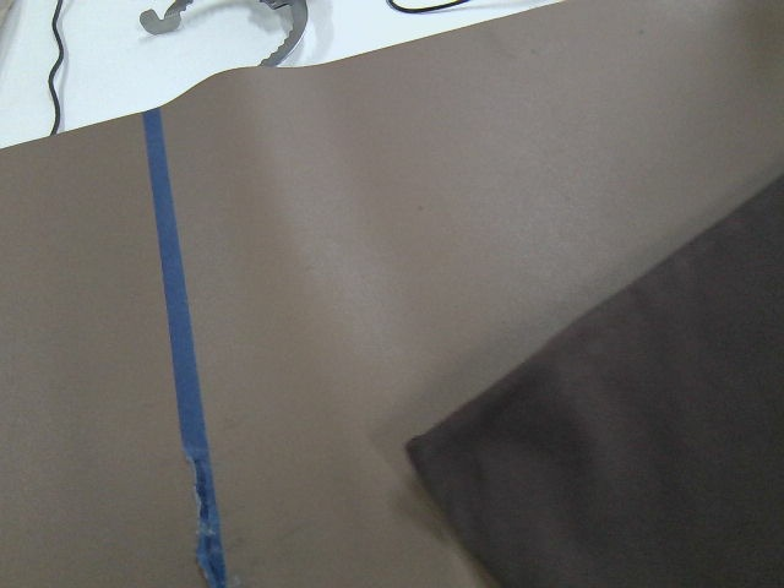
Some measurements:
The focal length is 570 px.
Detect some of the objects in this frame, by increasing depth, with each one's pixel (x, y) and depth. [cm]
- blue tape strip: [210, 555]; 21.0 cm
- dark gray cloth: [643, 445]; 21.9 cm
- gray metal clamp: [150, 20]; 50.5 cm

